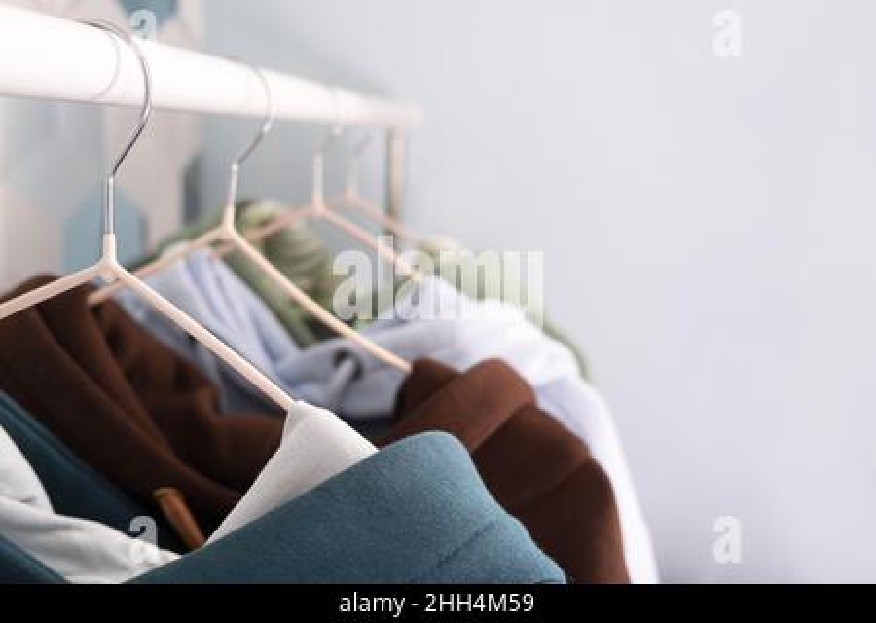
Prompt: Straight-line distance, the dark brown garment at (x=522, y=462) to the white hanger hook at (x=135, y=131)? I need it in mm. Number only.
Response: 310

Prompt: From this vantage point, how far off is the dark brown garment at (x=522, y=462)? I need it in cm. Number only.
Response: 98.7

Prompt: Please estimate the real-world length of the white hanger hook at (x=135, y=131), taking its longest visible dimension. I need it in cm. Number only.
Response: 9.7

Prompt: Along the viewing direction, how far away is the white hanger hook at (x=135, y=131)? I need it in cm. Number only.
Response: 83.3

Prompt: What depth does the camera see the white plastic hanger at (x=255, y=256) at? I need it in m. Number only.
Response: 1.017

